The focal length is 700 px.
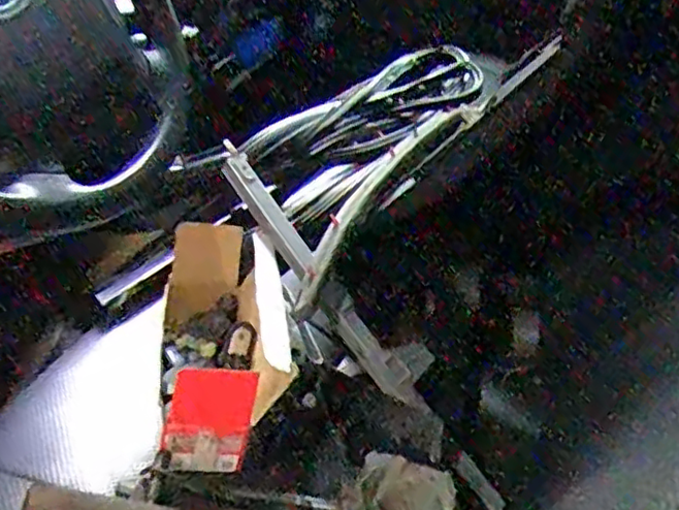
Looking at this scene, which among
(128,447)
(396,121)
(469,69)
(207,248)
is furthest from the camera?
(469,69)

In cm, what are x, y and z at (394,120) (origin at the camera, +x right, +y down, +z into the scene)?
(8.5, -20.7, 107.5)

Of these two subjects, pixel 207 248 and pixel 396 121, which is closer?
pixel 207 248

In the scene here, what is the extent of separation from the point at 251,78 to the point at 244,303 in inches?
25.83

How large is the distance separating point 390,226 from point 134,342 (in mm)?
350

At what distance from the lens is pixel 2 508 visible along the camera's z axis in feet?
1.61

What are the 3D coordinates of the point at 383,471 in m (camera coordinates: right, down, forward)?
(0.038, 0.186, 0.602)

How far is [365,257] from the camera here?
0.63 meters

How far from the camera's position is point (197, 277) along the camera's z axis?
699 mm

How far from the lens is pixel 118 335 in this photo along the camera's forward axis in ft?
2.54

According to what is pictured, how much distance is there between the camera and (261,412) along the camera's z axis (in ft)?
1.90

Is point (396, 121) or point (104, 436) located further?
point (396, 121)

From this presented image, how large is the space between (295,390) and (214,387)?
9.2cm

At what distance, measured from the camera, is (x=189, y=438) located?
0.58 metres

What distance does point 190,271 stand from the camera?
2.255ft

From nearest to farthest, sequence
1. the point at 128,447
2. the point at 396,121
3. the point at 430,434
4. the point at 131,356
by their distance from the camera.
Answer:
the point at 430,434, the point at 131,356, the point at 128,447, the point at 396,121

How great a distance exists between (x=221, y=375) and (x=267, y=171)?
0.40 meters

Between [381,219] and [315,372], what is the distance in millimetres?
153

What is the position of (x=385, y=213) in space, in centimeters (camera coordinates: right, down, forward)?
(4.1, -3.8, 63.0)

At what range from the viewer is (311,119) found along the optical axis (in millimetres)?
944

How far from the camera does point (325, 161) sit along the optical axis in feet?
3.21

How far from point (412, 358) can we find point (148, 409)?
0.40 metres
